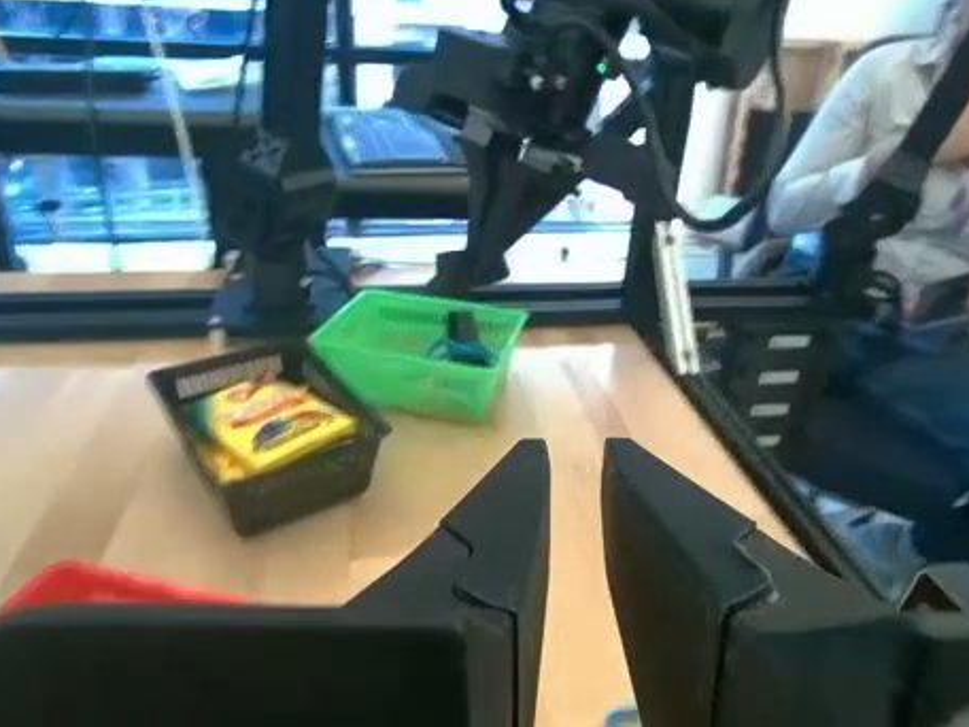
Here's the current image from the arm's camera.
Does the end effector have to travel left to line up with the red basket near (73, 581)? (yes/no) yes
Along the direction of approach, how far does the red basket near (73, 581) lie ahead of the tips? About 16.1 cm, forward only.
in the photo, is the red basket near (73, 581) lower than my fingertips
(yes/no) Yes.
